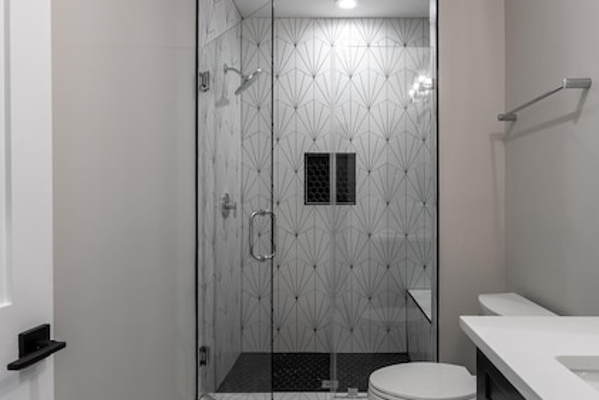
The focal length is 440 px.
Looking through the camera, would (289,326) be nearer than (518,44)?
No

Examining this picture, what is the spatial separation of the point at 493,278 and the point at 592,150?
970mm

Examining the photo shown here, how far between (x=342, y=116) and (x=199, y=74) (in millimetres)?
890

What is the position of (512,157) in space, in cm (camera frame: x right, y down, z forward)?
(106, -21, 211)

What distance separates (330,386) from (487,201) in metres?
1.33

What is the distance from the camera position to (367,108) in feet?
8.90

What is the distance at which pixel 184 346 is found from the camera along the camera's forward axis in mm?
2188

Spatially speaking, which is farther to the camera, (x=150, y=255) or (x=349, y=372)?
(x=349, y=372)

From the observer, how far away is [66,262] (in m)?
1.24

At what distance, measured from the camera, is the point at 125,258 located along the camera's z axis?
1590mm

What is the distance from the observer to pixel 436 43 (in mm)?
2249

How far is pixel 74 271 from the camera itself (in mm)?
1285

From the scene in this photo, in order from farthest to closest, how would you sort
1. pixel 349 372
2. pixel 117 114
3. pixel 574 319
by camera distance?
pixel 349 372 → pixel 117 114 → pixel 574 319

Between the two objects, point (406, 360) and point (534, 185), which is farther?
point (406, 360)

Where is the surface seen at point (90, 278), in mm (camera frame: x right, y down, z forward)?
(-625, 236, 1366)

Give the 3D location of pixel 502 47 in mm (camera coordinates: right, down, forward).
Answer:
(1057, -788, 2204)

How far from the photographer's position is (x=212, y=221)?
2319 mm

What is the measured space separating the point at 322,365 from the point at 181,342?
989 millimetres

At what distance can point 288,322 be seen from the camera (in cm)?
303

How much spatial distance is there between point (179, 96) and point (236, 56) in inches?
16.1

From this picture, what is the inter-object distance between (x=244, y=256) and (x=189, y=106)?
0.81m

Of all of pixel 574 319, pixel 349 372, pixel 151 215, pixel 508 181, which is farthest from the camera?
pixel 349 372

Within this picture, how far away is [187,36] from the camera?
220 centimetres
